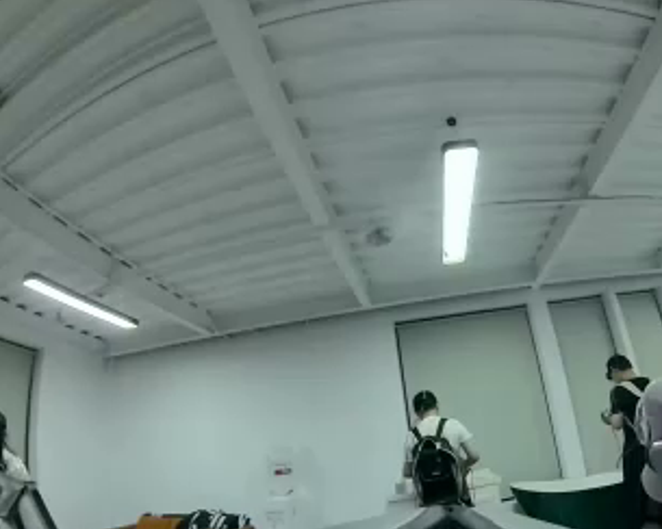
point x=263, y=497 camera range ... 305 cm.
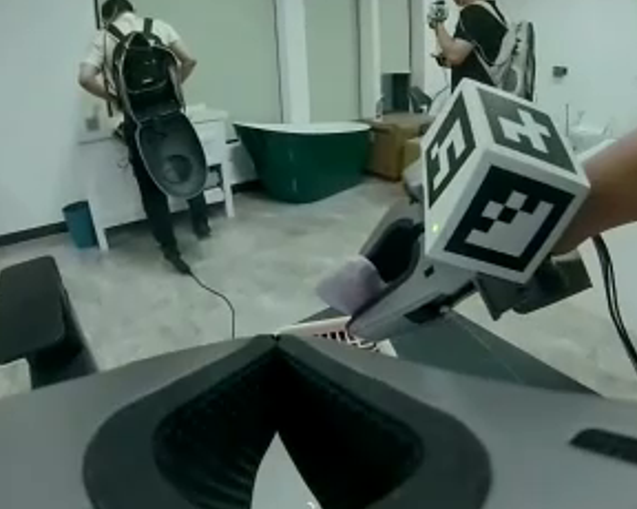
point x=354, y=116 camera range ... 346 cm.
